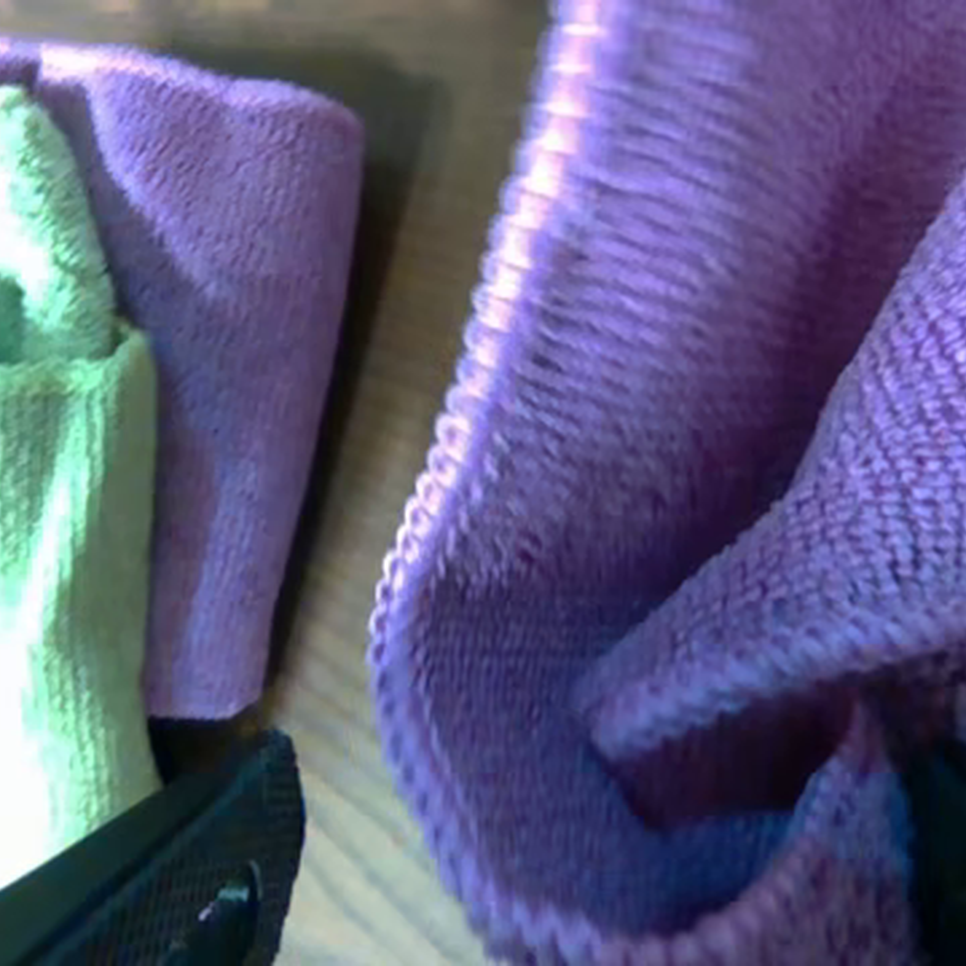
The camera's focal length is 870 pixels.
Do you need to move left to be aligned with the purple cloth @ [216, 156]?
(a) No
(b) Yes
(b) Yes
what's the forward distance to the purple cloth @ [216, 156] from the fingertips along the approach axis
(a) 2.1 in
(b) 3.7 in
(b) 3.7 in
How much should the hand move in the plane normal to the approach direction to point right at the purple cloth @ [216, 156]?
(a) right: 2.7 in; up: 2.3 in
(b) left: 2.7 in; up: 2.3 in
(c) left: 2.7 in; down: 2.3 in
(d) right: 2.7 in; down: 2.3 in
(b) left: 2.7 in; up: 2.3 in
